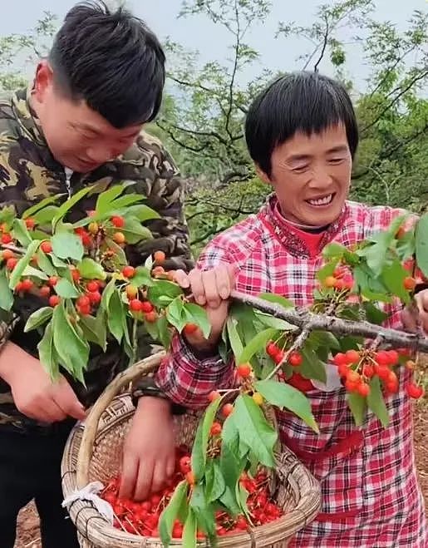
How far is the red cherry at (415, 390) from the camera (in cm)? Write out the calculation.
Endpoints: (406, 390), (423, 390)
Physical span ≈ 2.1 cm
Span in the image = 423 − 406 = 17 px
Focal length ≈ 800 px
Distance = focal length × physical span ÷ span in the image = 800 × 2.1 ÷ 17 = 98.8 cm
